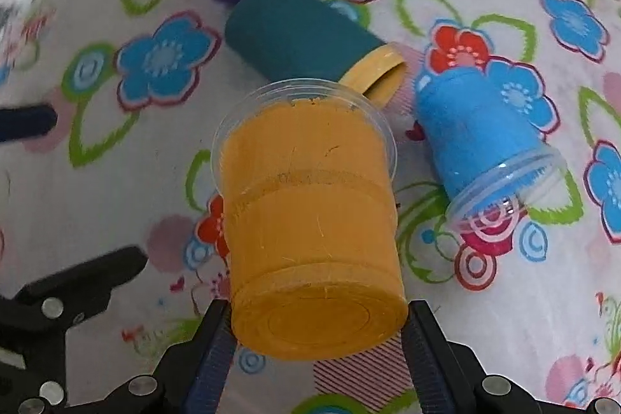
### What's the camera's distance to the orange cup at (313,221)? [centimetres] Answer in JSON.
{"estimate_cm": 10.7}

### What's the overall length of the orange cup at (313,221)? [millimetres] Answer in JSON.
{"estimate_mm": 100}

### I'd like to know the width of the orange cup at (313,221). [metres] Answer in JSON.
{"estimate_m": 0.055}

